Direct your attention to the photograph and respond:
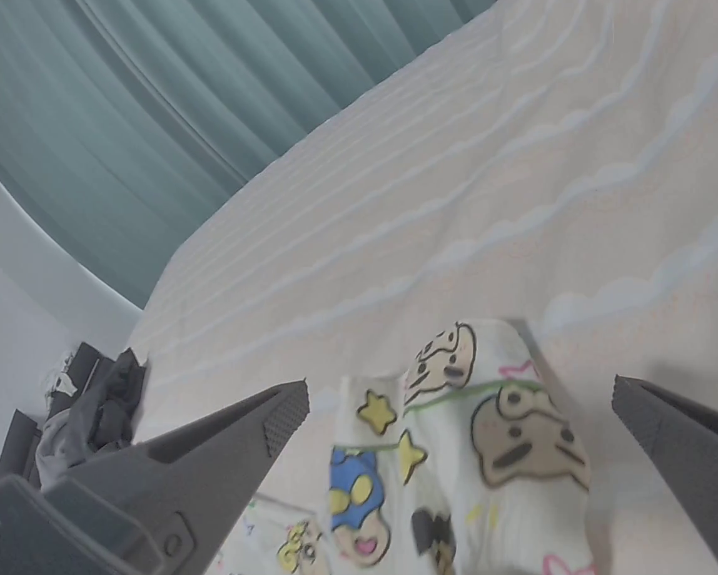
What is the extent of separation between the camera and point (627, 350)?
0.339ft

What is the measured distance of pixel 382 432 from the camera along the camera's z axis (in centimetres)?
16.3

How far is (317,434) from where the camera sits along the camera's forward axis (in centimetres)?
21.9

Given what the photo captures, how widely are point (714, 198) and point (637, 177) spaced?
2.01 inches

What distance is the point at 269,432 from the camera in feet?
0.28

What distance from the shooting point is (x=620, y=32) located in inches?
5.95

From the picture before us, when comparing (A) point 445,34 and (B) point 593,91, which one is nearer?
(B) point 593,91

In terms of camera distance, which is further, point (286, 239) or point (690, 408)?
point (286, 239)

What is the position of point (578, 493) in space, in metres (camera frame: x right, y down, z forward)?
(0.064, 0.070, 0.082)

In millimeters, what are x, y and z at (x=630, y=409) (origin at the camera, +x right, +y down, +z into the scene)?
(72, 39, 69)

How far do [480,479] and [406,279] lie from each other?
0.505 ft

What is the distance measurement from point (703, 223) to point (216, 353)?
0.49m

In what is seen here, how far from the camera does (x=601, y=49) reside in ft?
0.59

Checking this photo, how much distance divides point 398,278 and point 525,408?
15.5cm

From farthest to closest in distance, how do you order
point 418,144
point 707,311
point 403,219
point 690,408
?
point 418,144 → point 403,219 → point 707,311 → point 690,408

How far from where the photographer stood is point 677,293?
0.09 metres

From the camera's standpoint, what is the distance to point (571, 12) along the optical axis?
0.22 meters

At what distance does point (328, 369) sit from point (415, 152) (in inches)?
10.23

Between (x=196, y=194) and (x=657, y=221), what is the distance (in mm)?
1790

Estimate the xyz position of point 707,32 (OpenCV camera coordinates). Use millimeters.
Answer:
(187, -138, 73)

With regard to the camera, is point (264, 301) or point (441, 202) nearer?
point (441, 202)

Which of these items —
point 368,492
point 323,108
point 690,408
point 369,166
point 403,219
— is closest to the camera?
point 690,408

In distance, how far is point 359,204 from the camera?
0.38 meters
